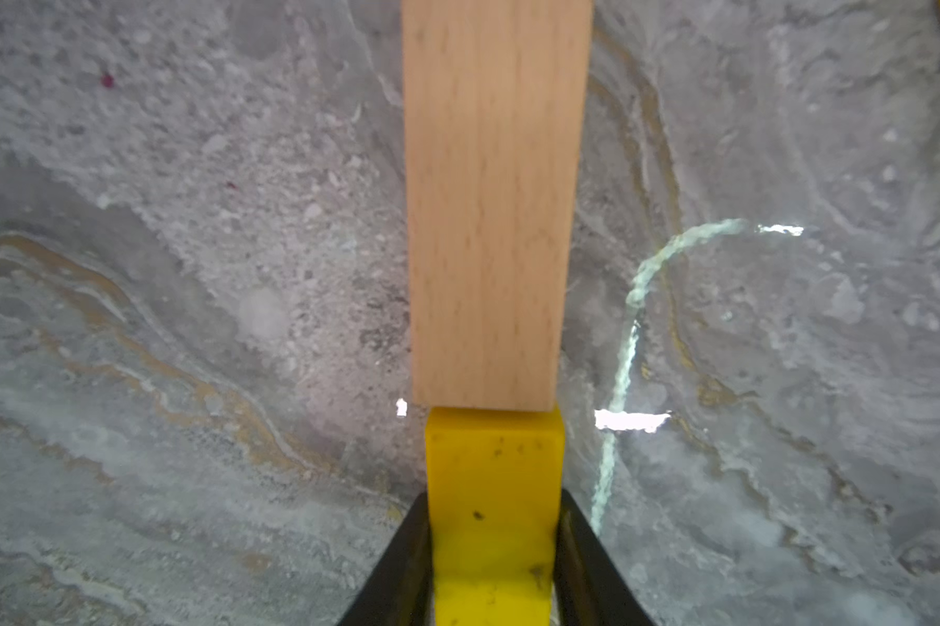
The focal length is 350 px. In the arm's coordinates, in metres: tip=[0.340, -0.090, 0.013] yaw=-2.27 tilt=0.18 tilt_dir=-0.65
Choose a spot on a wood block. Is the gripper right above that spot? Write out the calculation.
Wood block: at (488, 217)
Where the gripper would land: (494, 505)
Error right in the picture ≈ -0.001 m
Error up in the picture ≈ 0.072 m
Picture right, in the arm's axes = (cos(yaw), sin(yaw)) = (cos(-2.27), sin(-2.27)) = (-0.644, -0.765)
Picture up, in the arm's axes = (-sin(yaw), cos(yaw)) = (0.765, -0.644)
Move = error right × picture right + error up × picture up = -0.001 × (-0.644, -0.765) + 0.072 × (0.765, -0.644) = (0.056, -0.046) m
Goal = tip + move = (0.340, -0.090) + (0.056, -0.046) = (0.396, -0.136) m
Length of the move = √(0.056² + (-0.046)²) = 0.072 m
Lined up (within 0.02 m)? 0.072 ≥ 0.02, so no
